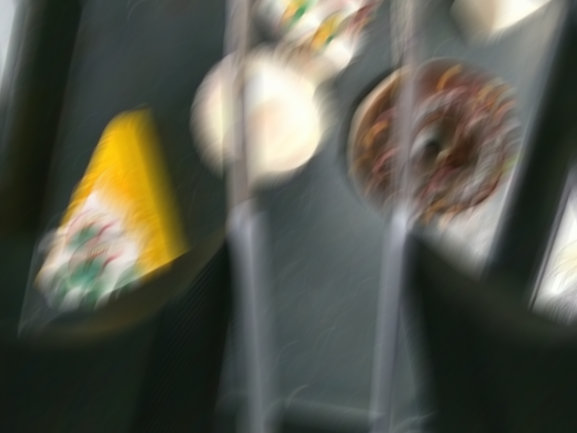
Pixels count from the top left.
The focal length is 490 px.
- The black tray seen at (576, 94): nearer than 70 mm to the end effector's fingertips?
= no
